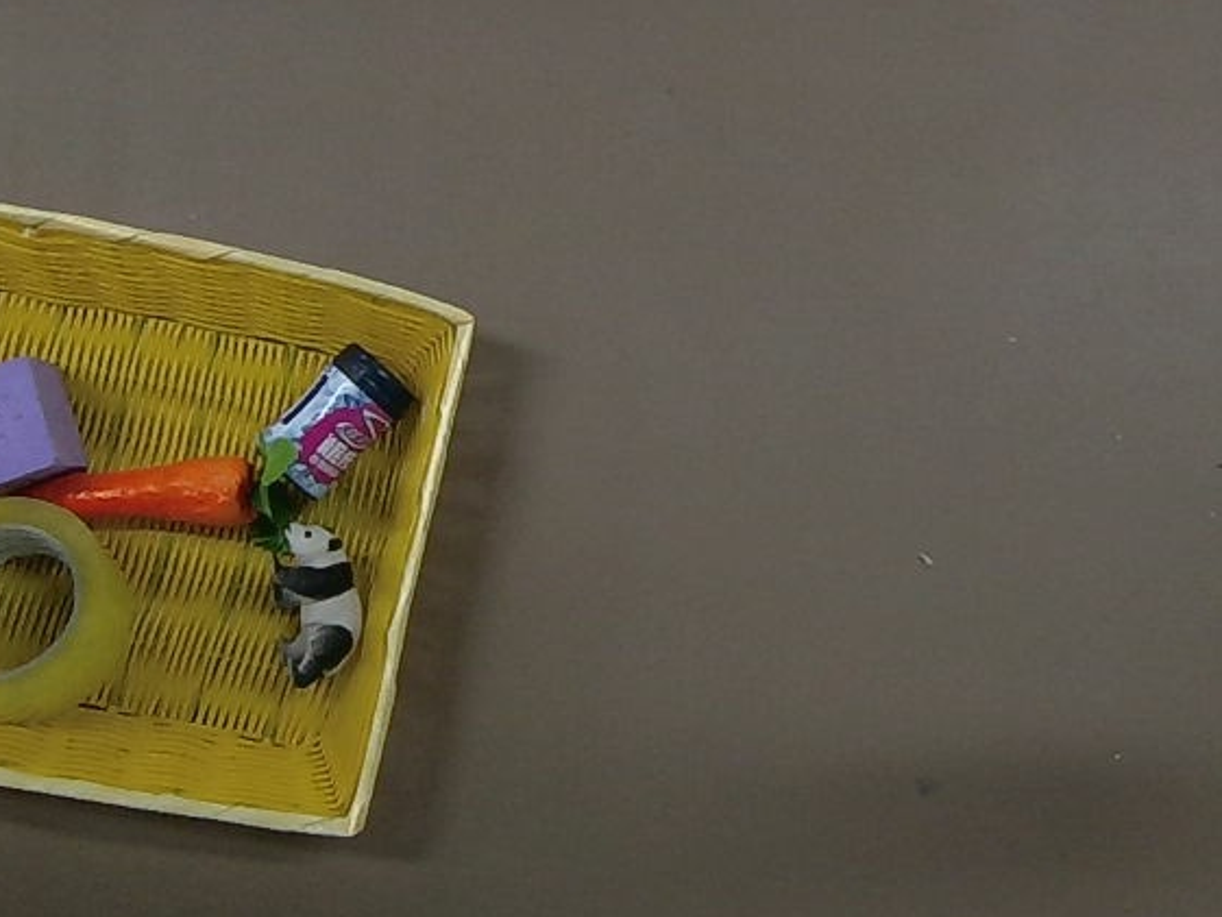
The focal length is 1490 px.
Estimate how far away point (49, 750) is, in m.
0.791
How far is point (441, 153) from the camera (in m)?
0.895
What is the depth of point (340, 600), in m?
0.825
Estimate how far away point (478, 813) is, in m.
0.848
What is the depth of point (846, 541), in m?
0.863
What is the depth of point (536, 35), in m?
0.906
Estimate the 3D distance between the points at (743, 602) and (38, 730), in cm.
39.1
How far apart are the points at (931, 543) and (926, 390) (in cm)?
9.0
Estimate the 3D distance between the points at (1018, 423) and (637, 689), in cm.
27.2
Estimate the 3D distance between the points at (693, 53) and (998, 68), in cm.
18.6
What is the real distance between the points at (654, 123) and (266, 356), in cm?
26.8
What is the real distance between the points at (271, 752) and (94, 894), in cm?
12.7
